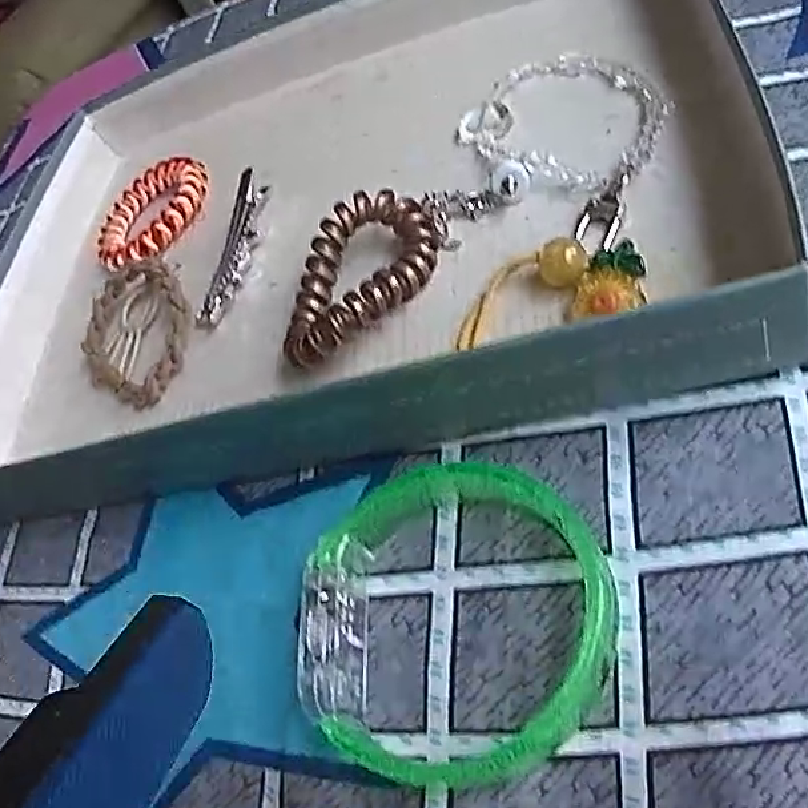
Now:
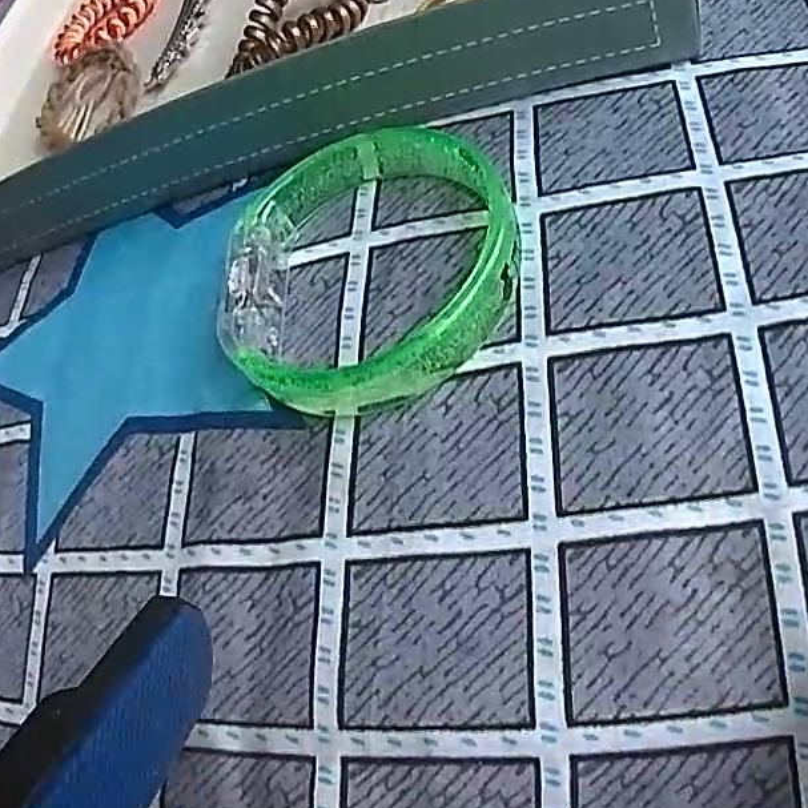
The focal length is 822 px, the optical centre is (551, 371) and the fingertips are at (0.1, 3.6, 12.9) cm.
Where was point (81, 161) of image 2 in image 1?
[130, 448]
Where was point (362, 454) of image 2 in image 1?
out of view
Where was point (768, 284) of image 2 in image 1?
out of view
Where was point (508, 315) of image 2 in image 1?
[605, 697]
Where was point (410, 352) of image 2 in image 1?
[507, 754]
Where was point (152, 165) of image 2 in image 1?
[209, 457]
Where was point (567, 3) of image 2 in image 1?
[671, 326]
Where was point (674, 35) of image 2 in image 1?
[786, 346]
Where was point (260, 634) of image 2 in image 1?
out of view
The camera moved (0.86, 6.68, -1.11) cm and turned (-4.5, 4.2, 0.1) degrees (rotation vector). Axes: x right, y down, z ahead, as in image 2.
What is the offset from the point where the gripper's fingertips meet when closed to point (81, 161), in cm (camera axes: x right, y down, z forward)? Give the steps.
Same point in image 1: (130, 448)
Lens distortion: too large to triangulate
Estimated depth ≈ 20.5 cm
Right of the camera ≈ -13.7 cm
Down from the camera ≈ -6.1 cm
Offset = (right, down, depth) - fingertips = (-13.7, -6.1, 20.5) - (0.1, 3.6, 12.9) = (-13.8, -9.7, 7.6) cm
Would the fingertips close on that exact spot? no
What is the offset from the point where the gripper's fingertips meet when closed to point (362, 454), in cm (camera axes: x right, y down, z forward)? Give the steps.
Same point in image 1: out of view, so can't triangulate
Estimated depth ≈ 16.9 cm
Right of the camera = (x - centre x) · depth / focal length = (362 - 551) · 16.9 / 822 = -3.9 cm
Down from the camera = (y - centre y) · depth / focal length = (454 - 371) · 16.9 / 822 = 1.7 cm
Offset = (right, down, depth) - fingertips = (-3.9, 1.7, 16.9) - (0.1, 3.6, 12.9) = (-4.0, -1.9, 4.0) cm
Would the fingertips close on that exact spot? no
